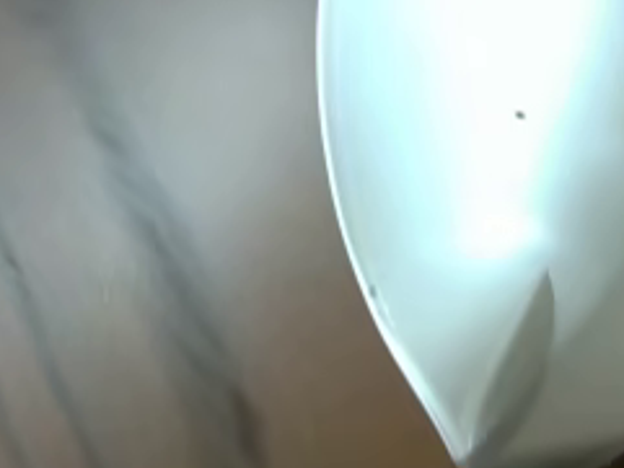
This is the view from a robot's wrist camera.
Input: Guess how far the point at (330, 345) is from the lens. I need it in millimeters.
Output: Estimated at 121mm.
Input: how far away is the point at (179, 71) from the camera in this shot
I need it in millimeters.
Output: It's about 110mm away.
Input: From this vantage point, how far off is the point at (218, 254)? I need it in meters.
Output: The camera is 0.120m from the point at (218, 254).
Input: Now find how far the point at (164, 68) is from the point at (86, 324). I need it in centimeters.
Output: It's about 4.3cm.
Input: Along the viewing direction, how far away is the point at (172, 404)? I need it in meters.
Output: Depth: 0.135m.
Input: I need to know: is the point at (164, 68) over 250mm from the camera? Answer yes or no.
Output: No.
